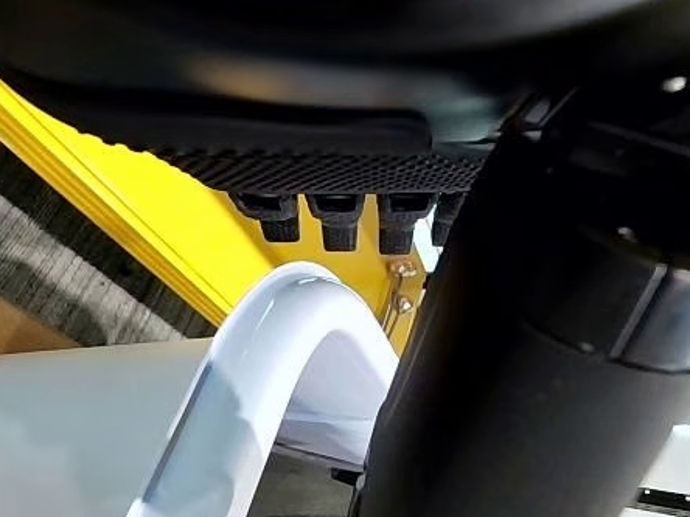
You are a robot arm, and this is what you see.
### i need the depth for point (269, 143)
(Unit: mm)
70

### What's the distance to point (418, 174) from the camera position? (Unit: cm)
8.3

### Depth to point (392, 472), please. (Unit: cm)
7.7

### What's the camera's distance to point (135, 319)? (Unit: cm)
67.0

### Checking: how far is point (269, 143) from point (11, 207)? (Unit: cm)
59.1

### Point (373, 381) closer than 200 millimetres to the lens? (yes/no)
No

